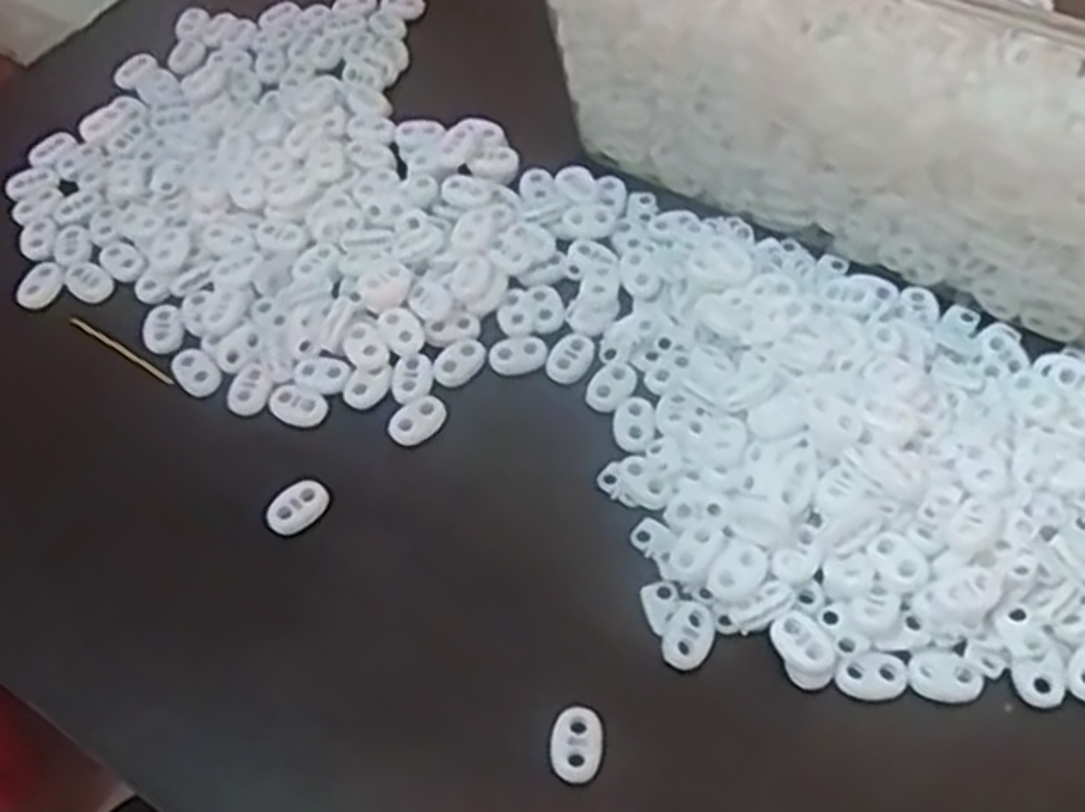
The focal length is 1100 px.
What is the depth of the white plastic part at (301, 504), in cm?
39.0
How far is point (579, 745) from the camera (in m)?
0.339
